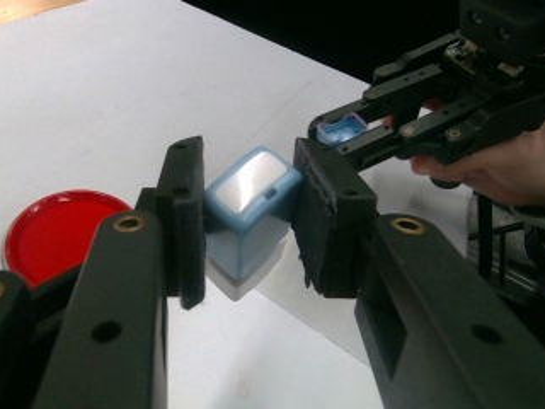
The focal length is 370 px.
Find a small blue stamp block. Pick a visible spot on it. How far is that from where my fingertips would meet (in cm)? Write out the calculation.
Where the fingertips would meet: at (239, 188), depth ≈ 10.8 cm
Small blue stamp block: at (251, 196), depth ≈ 9.4 cm
Ahead = object depth - fingertip depth = 9.4 - 10.8 = -1.4 cm
Right of the fingertips ≈ 0.2 cm
Down from the fingertips ≈ 0.3 cm
Total distance = √(ahead² + right² + down²) = √((-1.4)² + 0.2² + 0.3²) = 1.4 cm
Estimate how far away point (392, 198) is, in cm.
32.0
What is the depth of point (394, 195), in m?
0.324
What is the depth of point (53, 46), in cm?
37.9
